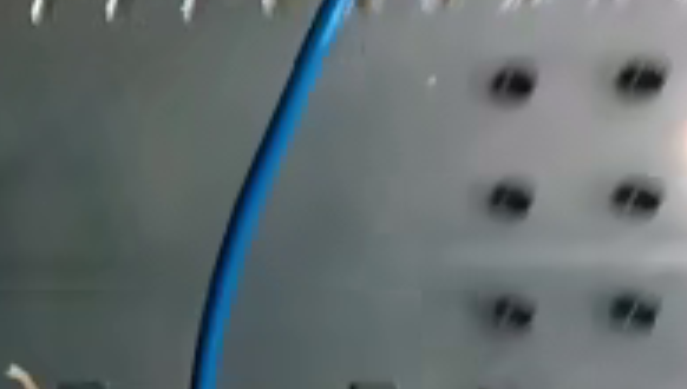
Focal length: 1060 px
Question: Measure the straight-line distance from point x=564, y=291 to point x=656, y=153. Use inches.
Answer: 1.6 inches

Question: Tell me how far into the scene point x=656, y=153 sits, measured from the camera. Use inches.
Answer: 11.0 inches

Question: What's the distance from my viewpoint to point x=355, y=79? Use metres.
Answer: 0.276 metres

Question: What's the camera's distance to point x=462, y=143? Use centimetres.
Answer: 27.8 centimetres

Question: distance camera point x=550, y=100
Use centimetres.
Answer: 27.7 centimetres

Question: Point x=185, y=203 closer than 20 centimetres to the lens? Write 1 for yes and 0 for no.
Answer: 0

